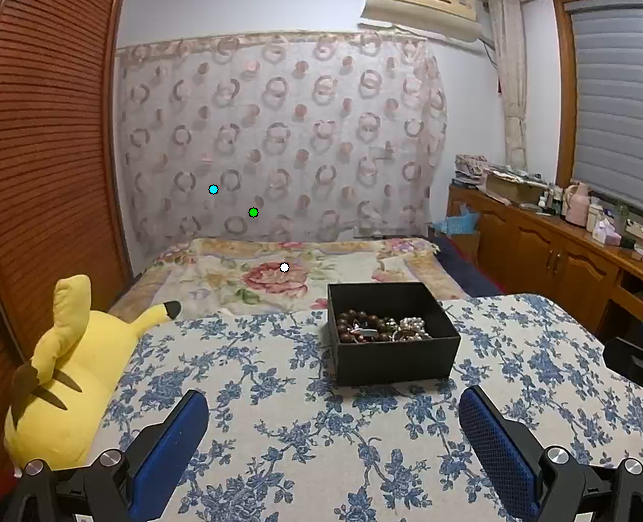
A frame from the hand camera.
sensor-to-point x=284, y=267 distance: 4.3 ft
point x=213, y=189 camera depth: 6.7 ft
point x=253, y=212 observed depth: 7.0 ft
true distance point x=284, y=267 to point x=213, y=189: 3.6 ft
